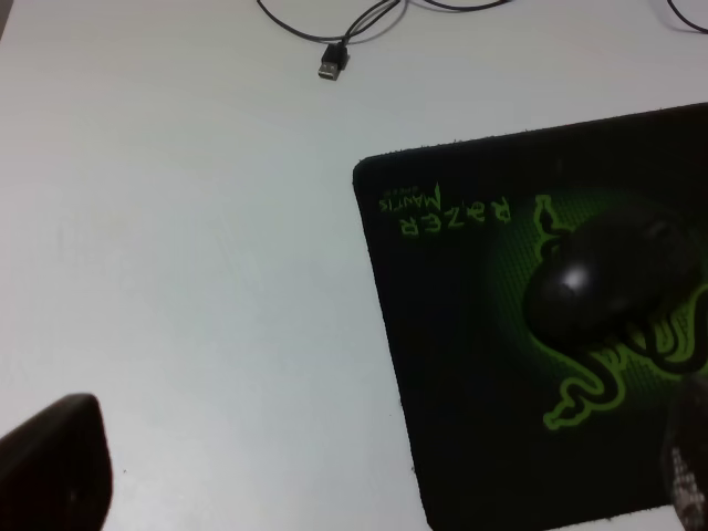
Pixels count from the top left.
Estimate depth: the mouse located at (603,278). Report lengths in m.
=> 0.357 m
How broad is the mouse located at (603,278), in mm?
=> 58 mm
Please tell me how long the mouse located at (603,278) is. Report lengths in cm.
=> 10.8 cm
